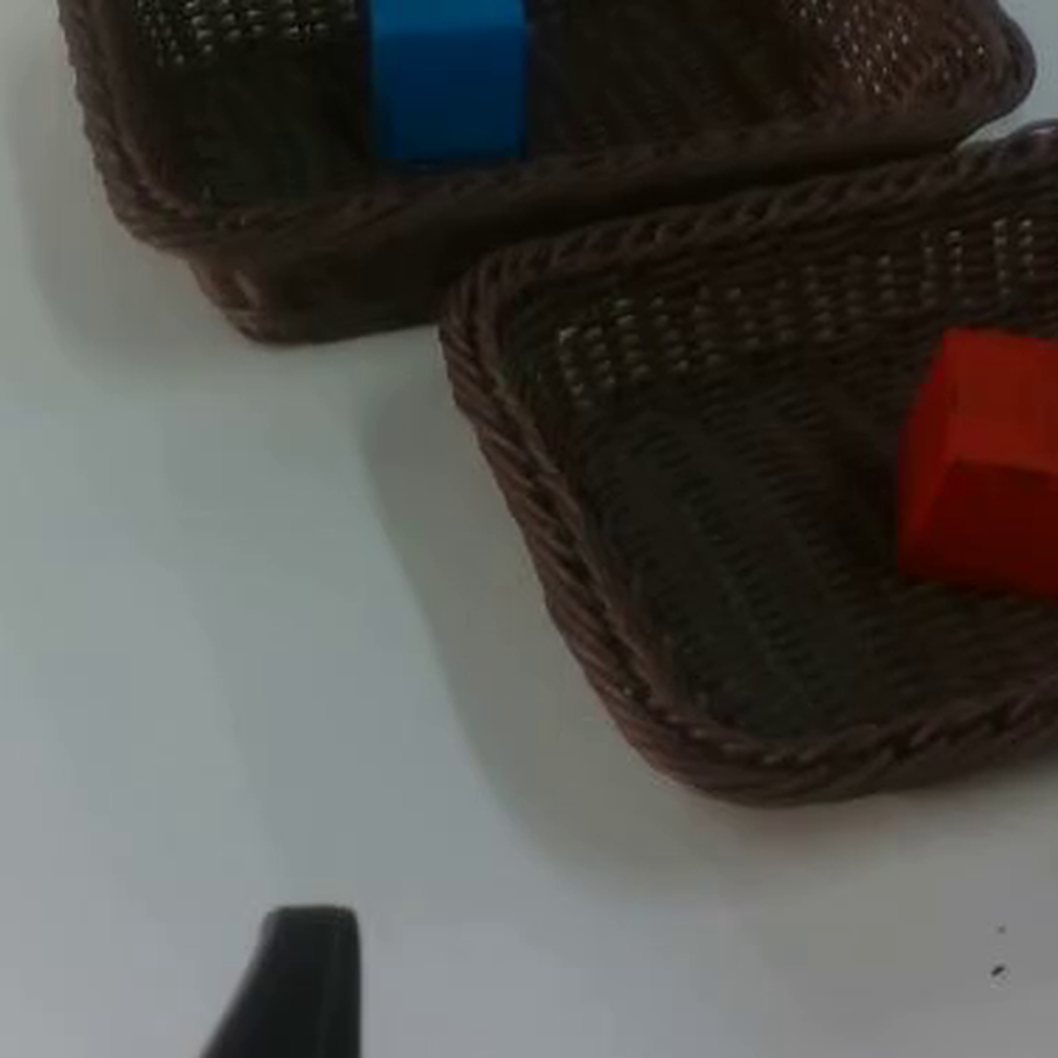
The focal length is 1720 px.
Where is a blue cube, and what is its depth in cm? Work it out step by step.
Pixel: (445, 4)
Edge pixels: (371, 56), (526, 49)
Size in pixels = √((526 - 371)² + (56 - 49)²) = 155 px
Real size ≈ 5.0 cm
Depth = focal length × real size / size in pixels = 1720 × 5.0 / 155 = 55.5 cm
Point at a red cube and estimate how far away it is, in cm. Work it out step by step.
Pixel: (1022, 454)
Edge pixels: (1007, 589), (1042, 341)
Size in pixels = √((1042 - 1007)² + (589 - 341)²) = 250 px
Real size ≈ 6.7 cm
Depth = focal length × real size / size in pixels = 1720 × 6.7 / 250 = 46.1 cm
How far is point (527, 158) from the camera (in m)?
0.598
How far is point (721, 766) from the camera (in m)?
0.387
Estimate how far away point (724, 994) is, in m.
0.416
